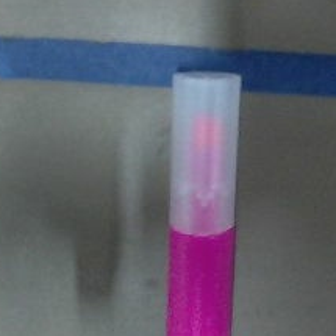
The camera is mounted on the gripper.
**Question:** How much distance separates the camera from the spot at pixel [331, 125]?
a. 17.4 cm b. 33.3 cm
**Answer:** a

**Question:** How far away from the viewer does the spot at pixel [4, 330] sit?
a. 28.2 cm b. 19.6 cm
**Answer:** b

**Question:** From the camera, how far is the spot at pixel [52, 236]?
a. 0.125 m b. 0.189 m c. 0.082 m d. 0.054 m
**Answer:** b

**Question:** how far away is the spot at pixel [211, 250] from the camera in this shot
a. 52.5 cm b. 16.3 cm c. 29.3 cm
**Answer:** b

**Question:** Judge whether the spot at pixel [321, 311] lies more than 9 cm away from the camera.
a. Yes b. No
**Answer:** a

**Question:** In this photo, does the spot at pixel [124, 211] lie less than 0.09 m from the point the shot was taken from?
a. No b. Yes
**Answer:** a

